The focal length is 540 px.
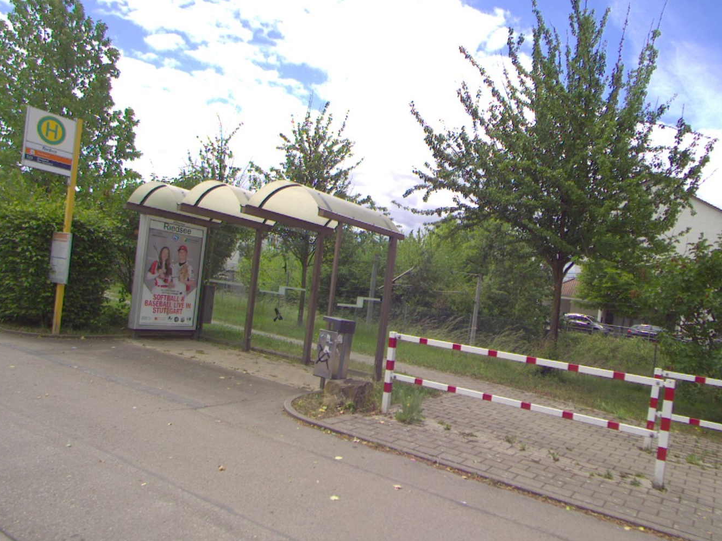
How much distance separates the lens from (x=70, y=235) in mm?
9405

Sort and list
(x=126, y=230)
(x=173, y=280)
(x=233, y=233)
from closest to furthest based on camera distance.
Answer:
(x=173, y=280) → (x=126, y=230) → (x=233, y=233)

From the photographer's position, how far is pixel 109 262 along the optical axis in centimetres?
1026

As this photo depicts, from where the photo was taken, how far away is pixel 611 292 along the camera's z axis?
154 feet

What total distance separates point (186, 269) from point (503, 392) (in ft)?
21.0

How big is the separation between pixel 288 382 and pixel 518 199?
5632 millimetres

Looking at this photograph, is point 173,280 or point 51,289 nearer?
point 51,289

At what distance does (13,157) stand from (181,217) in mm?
4990

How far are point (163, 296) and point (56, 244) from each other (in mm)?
1885

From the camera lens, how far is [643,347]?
31165 millimetres

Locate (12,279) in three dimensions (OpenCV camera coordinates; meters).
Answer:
(-5.83, 0.16, 9.53)

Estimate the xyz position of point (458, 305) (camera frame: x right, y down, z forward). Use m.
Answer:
(7.17, 2.45, 38.70)

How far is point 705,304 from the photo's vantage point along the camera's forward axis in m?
7.82

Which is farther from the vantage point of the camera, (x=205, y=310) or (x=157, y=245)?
(x=205, y=310)

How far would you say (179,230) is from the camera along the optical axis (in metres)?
10.6

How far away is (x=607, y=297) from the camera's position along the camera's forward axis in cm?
4571

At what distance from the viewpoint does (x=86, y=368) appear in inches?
280

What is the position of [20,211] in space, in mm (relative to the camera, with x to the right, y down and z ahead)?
(-5848, -956, 9856)

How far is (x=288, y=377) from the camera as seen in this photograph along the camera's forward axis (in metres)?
7.78

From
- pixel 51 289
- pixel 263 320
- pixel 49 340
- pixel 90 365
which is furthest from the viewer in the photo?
pixel 263 320

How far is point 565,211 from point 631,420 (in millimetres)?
4337

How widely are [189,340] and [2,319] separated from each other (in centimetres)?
311
